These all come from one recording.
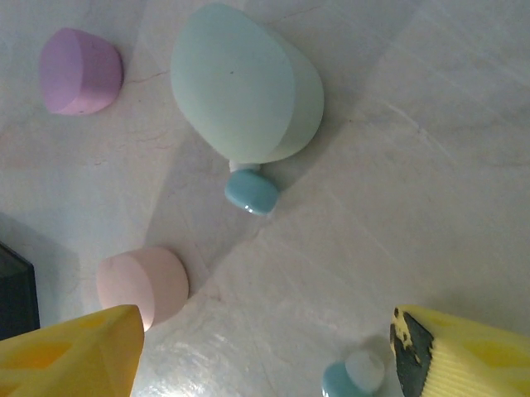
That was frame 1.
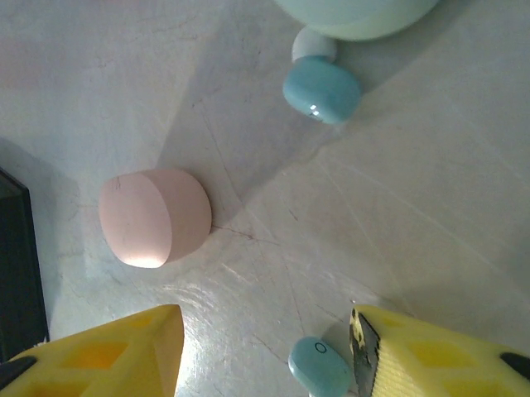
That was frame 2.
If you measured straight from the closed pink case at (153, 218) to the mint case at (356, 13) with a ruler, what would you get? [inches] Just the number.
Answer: 3.7
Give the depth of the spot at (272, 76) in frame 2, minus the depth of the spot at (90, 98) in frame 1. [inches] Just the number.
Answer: -2.6
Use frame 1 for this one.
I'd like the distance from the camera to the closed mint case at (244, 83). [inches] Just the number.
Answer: 3.9
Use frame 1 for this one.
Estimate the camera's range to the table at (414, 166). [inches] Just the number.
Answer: 3.8
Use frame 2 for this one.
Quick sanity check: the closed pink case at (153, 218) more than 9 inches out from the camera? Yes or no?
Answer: no
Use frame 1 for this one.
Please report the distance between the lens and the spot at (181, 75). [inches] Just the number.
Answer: 4.6
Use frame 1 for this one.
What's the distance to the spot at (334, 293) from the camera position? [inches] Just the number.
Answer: 4.7
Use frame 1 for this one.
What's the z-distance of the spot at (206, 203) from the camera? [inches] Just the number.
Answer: 6.1
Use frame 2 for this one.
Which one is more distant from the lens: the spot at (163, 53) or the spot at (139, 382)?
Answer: spot at (163, 53)
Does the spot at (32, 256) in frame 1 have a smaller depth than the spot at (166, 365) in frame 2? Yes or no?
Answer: no
